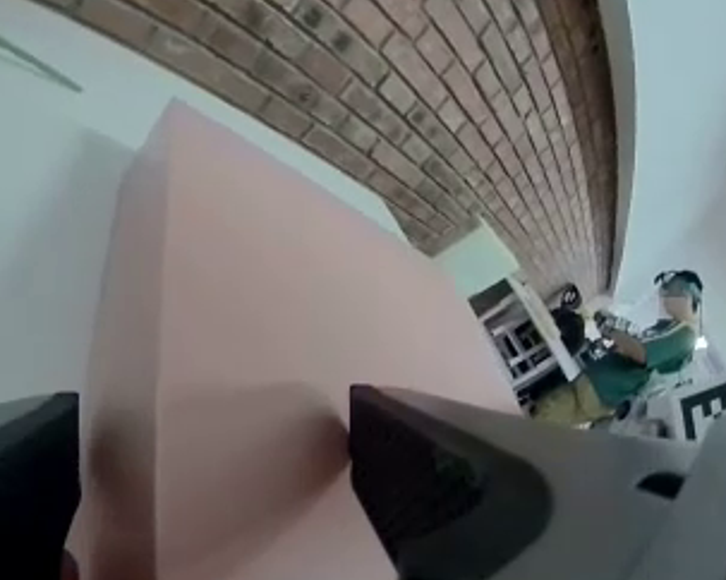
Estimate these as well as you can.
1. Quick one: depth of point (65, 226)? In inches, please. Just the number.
4.9
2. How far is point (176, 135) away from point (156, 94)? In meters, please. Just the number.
0.218
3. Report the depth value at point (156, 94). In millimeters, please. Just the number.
253
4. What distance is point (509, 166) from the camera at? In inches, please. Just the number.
46.6
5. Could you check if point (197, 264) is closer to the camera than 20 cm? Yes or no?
yes
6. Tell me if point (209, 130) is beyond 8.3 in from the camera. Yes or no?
no
